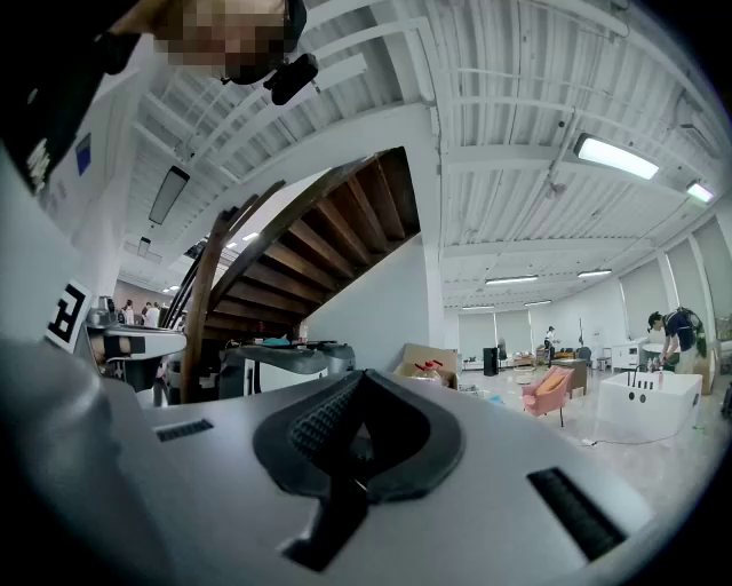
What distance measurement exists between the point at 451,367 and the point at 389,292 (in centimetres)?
108.3

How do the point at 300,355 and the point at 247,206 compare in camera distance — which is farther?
the point at 247,206

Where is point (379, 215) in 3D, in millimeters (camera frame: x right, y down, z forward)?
(135, -734, 1703)

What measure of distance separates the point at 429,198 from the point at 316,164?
99.5cm

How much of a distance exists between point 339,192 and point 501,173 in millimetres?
1550

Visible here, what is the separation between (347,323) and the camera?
2130mm

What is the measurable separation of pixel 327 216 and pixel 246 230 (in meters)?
0.95

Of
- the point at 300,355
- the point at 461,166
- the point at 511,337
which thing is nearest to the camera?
the point at 300,355

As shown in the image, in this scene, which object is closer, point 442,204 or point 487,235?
point 442,204

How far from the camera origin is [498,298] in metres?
4.18

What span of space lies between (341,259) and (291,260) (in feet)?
1.95

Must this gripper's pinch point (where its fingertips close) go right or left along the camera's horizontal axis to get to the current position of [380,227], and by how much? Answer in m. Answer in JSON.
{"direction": "right", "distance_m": 0.162}

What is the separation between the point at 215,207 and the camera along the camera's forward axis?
4.946 ft

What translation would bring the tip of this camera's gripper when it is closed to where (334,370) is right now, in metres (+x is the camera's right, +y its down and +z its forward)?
(-0.281, 0.709, 1.370)

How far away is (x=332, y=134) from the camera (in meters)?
0.87

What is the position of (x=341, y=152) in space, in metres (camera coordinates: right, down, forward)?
(-0.169, -0.921, 1.008)

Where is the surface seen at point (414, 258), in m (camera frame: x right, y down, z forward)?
(0.610, -0.363, 2.113)

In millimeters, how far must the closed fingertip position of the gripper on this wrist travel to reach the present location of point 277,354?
1005

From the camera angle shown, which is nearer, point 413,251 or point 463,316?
point 413,251

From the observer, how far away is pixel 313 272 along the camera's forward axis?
1.79 m

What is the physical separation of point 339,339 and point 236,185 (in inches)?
78.08

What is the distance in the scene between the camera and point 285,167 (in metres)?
1.10

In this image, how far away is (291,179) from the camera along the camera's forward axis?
3.949 feet

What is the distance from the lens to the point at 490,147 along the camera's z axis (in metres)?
0.97

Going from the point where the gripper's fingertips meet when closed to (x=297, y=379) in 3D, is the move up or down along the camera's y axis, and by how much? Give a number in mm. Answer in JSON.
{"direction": "down", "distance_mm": 452}

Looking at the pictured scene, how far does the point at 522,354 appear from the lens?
4057 mm

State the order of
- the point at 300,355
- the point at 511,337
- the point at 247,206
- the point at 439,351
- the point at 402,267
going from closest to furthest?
the point at 300,355
the point at 247,206
the point at 439,351
the point at 402,267
the point at 511,337
